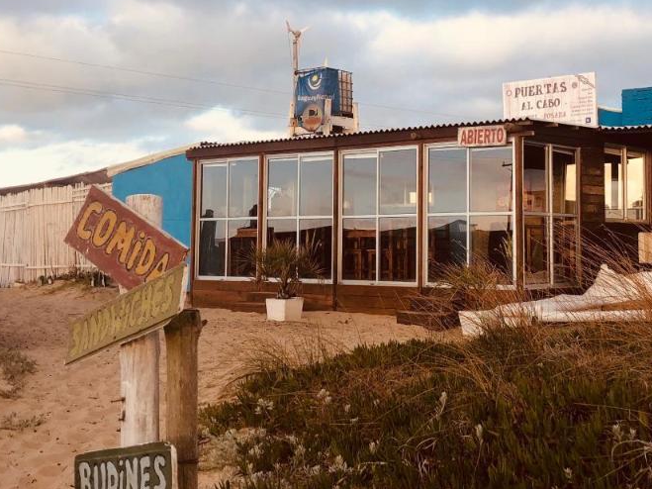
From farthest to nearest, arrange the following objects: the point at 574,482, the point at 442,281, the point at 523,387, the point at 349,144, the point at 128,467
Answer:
the point at 349,144 > the point at 442,281 > the point at 523,387 > the point at 574,482 > the point at 128,467

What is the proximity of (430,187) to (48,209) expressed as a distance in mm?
12970

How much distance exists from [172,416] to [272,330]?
32.6ft

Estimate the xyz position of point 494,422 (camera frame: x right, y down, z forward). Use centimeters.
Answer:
(99, 104, 518)

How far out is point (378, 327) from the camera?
13176 millimetres

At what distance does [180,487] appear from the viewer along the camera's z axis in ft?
9.77

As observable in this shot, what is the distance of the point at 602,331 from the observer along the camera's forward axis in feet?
20.8

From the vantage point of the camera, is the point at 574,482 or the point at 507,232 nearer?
the point at 574,482

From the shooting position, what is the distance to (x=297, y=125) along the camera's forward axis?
22.1 m

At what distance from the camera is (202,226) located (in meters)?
18.0

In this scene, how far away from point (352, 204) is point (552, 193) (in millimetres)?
3460

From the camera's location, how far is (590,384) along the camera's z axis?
5162mm

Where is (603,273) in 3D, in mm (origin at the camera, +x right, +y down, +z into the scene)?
(2575, 274, 8069)

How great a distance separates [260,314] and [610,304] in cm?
979

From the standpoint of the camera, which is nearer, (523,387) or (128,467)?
(128,467)

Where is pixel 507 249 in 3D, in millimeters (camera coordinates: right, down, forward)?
(2789, 85, 13450)

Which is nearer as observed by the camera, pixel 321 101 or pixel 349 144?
pixel 349 144

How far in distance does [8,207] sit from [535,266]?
1689 cm

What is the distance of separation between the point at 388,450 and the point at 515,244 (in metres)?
8.40

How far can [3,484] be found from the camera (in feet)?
23.0

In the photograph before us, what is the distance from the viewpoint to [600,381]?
5.18 m

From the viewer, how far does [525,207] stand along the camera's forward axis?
14.0 m

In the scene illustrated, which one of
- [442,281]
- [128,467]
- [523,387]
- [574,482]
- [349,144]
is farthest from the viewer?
[349,144]
